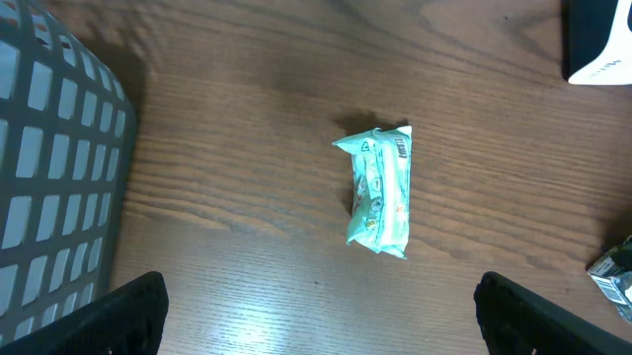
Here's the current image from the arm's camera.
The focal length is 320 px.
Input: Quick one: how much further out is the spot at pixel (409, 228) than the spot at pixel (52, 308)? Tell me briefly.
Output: 0.117 meters more distance.
